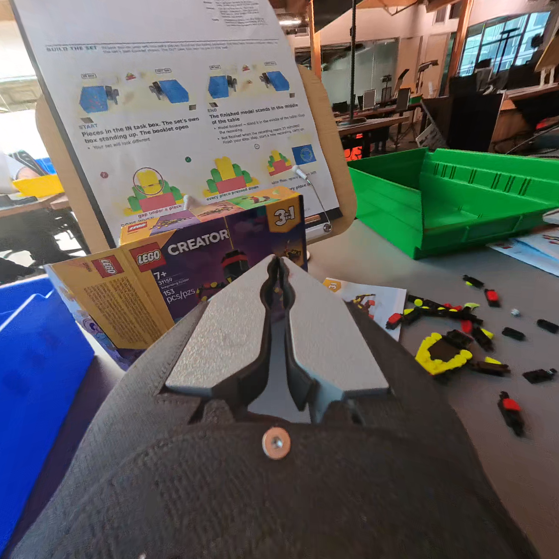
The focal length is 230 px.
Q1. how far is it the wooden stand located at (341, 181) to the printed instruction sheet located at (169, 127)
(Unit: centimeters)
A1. ~23.1 centimeters

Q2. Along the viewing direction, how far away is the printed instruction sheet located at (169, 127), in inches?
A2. ~10.4 inches

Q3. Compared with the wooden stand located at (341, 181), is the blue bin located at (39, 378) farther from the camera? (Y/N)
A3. N

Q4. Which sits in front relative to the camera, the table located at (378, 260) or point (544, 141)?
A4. The table located at (378, 260)

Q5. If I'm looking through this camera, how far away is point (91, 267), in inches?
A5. ~6.7 inches

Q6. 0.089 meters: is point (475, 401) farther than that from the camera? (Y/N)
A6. Y

